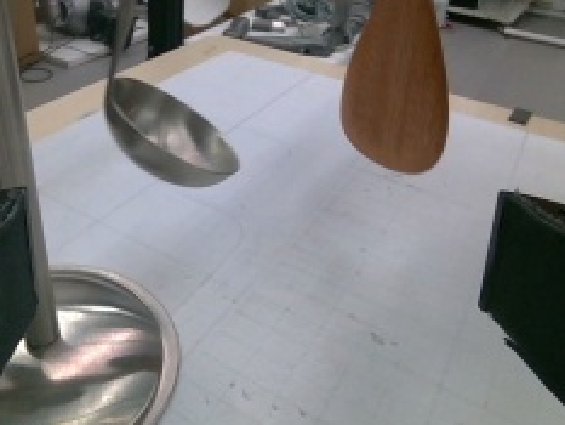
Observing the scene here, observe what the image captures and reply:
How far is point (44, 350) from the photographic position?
0.887 ft

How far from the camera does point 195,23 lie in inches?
96.81

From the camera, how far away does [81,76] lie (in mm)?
2099

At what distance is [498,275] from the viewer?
0.10 meters

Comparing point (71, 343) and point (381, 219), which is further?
point (381, 219)

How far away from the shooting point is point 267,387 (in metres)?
0.29

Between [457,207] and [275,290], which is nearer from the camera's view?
[275,290]

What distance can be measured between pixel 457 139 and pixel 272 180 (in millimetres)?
225

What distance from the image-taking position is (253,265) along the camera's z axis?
0.37 meters

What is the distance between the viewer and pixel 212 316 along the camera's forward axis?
1.065ft

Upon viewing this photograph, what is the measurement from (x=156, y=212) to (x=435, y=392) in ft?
0.74

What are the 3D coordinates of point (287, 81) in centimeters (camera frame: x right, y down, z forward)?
(0.4, -16.2, 65.1)

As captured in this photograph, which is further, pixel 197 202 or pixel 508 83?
pixel 508 83

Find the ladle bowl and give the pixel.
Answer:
(170, 139)

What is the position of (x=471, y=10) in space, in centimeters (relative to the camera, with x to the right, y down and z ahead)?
(116.2, -125.9, 341.2)

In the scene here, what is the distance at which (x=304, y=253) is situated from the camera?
38.6 centimetres

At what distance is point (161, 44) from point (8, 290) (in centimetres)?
155.9

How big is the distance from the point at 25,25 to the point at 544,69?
2535 millimetres
